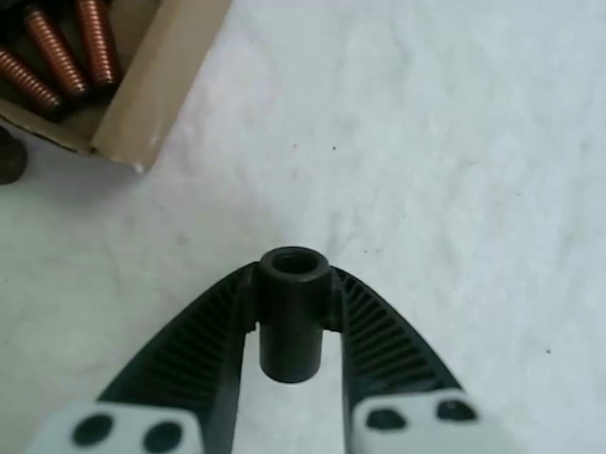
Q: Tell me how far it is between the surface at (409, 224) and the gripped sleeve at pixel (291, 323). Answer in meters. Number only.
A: 0.065
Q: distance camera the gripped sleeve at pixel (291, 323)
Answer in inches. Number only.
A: 4.8
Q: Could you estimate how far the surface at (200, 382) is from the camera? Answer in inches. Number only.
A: 3.4
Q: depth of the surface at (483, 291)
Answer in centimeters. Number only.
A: 16.3
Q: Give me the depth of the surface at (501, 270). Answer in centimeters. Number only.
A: 16.4
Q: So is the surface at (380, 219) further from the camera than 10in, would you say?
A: no
